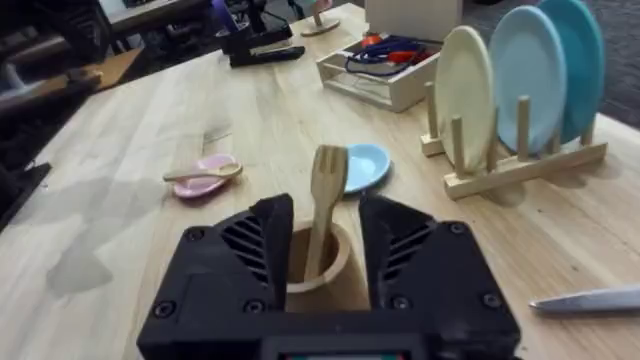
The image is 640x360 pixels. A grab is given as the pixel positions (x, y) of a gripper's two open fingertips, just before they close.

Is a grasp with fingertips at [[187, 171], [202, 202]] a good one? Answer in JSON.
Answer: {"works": true}

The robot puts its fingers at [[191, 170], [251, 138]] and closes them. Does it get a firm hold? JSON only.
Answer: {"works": false, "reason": "slips"}

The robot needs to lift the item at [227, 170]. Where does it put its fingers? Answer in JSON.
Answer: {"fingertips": [[176, 202], [237, 158]]}

